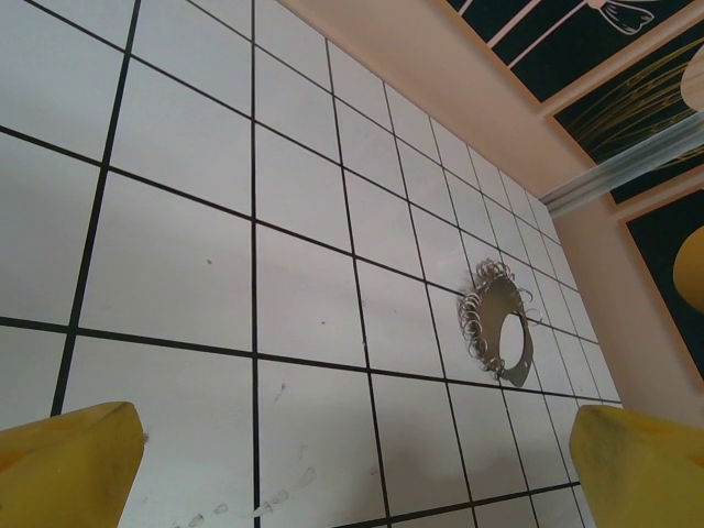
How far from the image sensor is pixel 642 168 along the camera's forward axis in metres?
0.824

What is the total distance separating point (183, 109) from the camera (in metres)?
0.310

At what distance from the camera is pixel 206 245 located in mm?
276

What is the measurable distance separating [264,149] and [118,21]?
0.131 meters

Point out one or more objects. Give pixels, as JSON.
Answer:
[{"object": "keyring", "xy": [498, 325]}]

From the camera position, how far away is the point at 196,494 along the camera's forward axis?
0.691 ft

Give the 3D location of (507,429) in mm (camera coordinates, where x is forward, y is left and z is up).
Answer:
(432, -157, -163)

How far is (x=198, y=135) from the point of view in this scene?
309 mm

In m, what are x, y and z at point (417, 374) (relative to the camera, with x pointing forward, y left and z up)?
(0.369, -0.057, -0.092)

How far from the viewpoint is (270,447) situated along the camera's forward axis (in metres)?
0.248

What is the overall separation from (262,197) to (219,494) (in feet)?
0.658

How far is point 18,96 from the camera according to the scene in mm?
231

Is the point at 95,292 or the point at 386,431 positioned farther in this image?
the point at 386,431

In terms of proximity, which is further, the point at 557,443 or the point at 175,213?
the point at 557,443

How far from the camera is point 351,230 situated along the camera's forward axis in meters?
0.390

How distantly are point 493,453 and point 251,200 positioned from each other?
0.311 m

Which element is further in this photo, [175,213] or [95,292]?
[175,213]

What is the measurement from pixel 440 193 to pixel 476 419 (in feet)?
0.918
